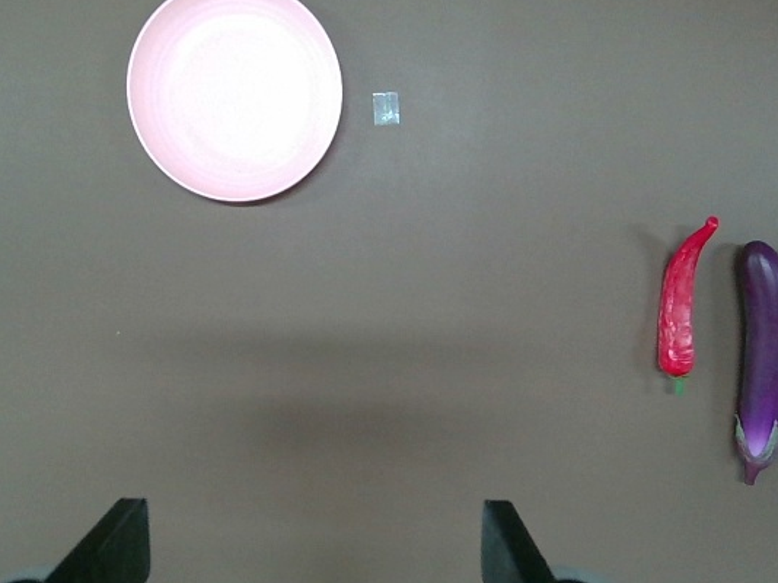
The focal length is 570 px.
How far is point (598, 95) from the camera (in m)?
0.53
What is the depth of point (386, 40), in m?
0.53
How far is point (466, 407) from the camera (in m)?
0.58
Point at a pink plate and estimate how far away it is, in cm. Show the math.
Position in the image: (235, 88)
Edge pixels: (155, 10), (313, 168)
Apparent size = √((313 − 155)² + (168 − 10)²) = 223 px
Physical size ≈ 19.9 cm
Distance = focal length × physical size ÷ apparent size = 570 × 19.9 ÷ 223 = 50.9 cm
